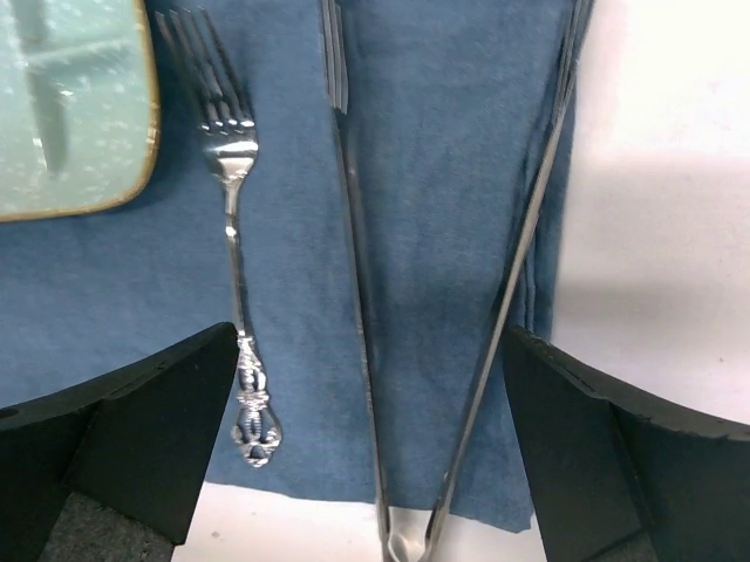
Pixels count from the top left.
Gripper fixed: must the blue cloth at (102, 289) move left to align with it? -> nope
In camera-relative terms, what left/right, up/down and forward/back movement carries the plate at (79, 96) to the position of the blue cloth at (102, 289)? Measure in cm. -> right 0 cm, down 9 cm, forward 2 cm
